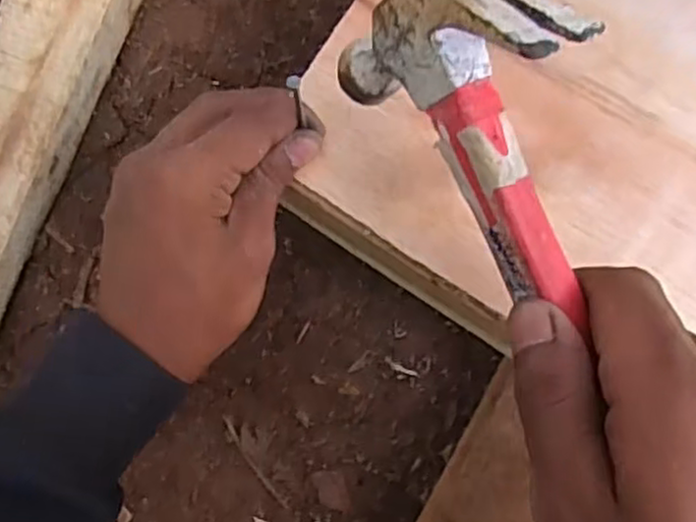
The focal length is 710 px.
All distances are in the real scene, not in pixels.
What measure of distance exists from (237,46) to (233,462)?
9.72 inches

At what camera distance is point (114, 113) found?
415mm

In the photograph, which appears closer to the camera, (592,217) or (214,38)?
(592,217)

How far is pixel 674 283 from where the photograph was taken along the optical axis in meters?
0.326

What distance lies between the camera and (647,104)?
33.4 cm

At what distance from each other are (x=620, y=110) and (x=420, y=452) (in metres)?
0.214

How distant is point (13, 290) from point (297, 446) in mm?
190

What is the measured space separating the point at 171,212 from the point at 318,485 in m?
0.215

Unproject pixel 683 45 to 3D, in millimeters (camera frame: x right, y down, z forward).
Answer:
(152, -98, 340)

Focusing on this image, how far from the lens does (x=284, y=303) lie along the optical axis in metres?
0.418

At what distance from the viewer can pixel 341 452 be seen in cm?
41.4

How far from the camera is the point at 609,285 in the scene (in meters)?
0.221

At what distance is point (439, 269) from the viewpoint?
0.321 meters

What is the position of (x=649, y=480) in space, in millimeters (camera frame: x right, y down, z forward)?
(75, 56, 187)

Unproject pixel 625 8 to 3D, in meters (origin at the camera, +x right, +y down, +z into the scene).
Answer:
(0.125, -0.116, 0.339)

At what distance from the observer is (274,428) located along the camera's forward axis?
414mm

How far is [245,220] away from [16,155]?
16.2cm

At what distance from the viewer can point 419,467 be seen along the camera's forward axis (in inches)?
16.35

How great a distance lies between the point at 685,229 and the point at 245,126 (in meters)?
0.198
